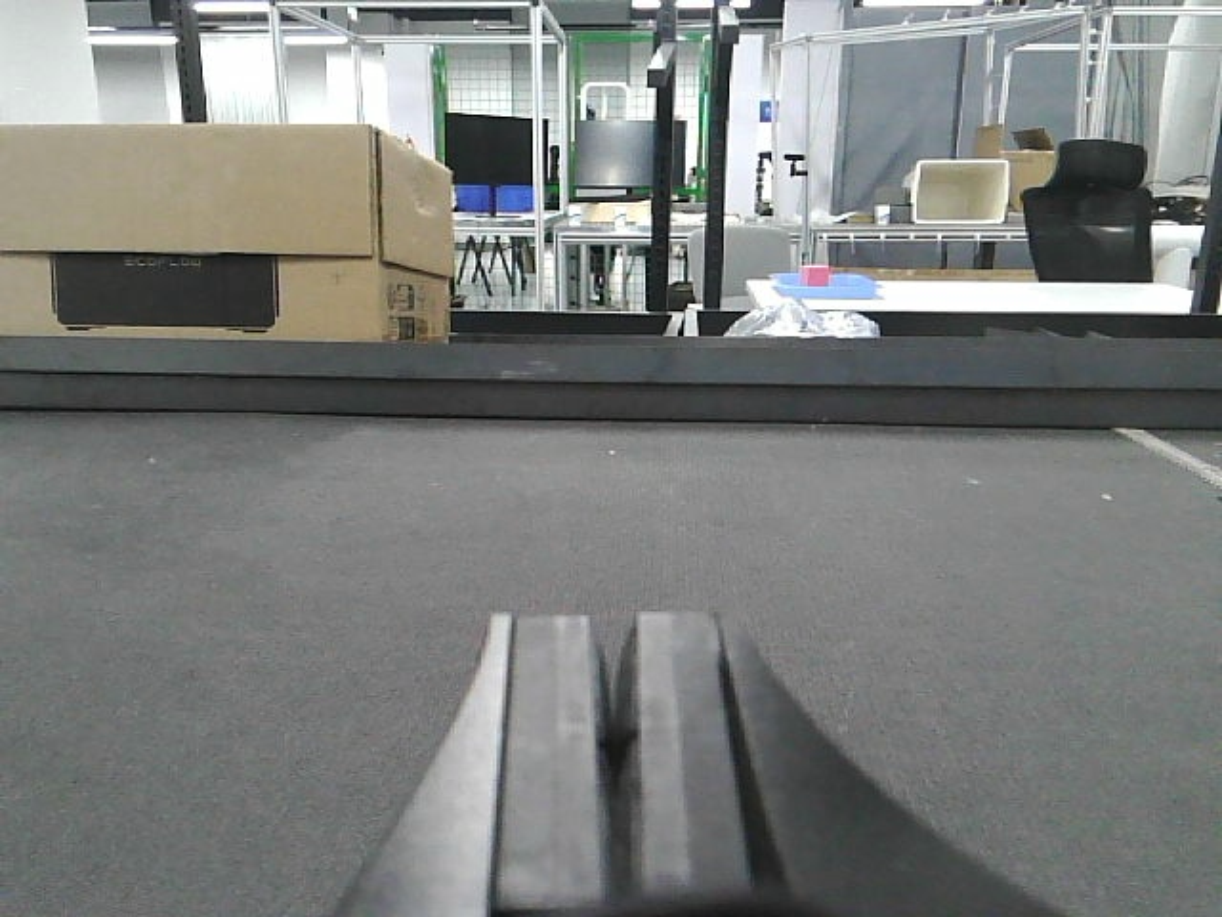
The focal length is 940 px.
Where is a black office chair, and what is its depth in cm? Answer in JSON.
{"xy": [1089, 191], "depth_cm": 268.7}
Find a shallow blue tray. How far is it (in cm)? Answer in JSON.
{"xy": [835, 289], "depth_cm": 219.2}
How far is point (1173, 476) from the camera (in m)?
0.764
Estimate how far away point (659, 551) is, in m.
0.619
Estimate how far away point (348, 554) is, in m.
0.622
